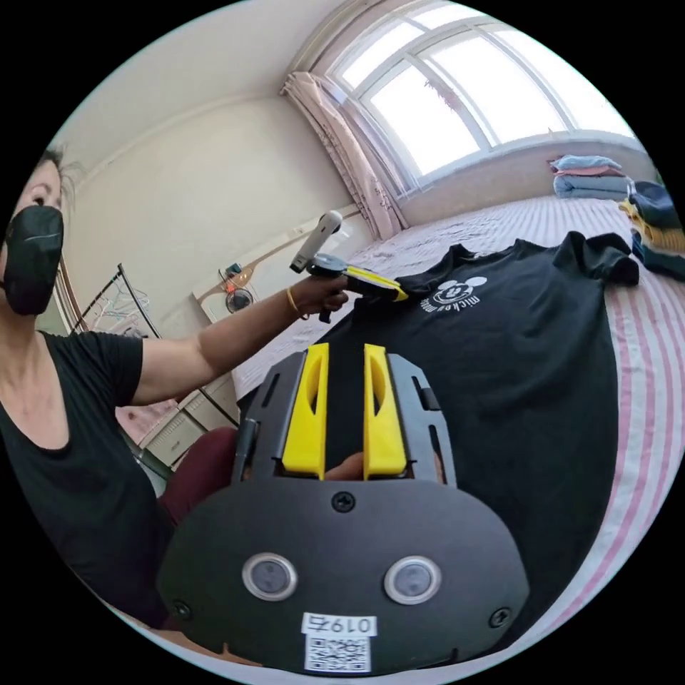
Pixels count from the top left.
nearer item, the spot at pixel (289,247) vs the spot at pixel (457,330): the spot at pixel (457,330)
nearer item, the spot at pixel (282,232) vs the spot at pixel (474,355): the spot at pixel (474,355)
nearer item, the spot at pixel (227,225) vs the spot at pixel (317,419): the spot at pixel (317,419)
the spot at pixel (432,370) depth from viewpoint: 8.7 inches
the spot at pixel (282,232) distance from the spot at pixel (457,330): 70.4 inches
estimated 3D distance, the spot at pixel (227,225) to the spot at pixel (474,355): 75.6 inches
